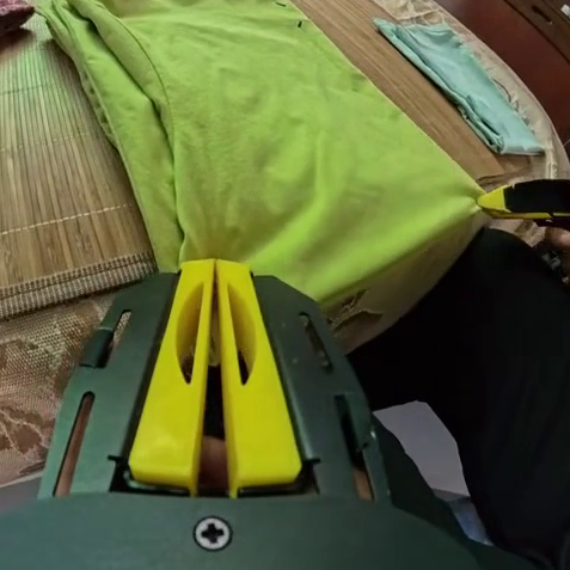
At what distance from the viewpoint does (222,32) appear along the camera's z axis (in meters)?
0.33

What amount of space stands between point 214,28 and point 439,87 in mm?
537

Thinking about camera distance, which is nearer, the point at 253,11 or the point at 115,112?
the point at 115,112

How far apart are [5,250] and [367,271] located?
261mm

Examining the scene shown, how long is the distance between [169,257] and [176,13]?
1.139 ft

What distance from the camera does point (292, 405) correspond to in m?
0.08

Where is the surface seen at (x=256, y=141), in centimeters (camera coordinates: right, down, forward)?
(-2.0, -11.3, 25.3)

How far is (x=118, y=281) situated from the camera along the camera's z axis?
0.18 m

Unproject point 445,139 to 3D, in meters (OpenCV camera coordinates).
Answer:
(0.269, -0.228, 0.496)

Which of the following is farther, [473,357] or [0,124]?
[473,357]

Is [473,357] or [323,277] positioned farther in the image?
[473,357]

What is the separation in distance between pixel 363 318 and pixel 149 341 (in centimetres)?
29.6

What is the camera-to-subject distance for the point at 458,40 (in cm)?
79.4

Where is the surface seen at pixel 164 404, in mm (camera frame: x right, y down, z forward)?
(-26, 27, 70)

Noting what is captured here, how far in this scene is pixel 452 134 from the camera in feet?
1.72

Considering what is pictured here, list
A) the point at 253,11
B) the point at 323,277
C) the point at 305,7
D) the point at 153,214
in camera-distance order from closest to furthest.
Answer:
1. the point at 153,214
2. the point at 323,277
3. the point at 253,11
4. the point at 305,7

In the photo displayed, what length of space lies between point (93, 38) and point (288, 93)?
7.84 inches

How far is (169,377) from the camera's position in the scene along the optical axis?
7.6cm

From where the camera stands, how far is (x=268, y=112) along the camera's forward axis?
285mm

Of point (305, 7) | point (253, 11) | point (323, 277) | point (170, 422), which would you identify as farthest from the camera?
point (305, 7)

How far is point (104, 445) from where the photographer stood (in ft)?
0.19

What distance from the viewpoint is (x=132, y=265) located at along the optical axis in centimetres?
19.0

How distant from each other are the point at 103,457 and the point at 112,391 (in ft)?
0.06
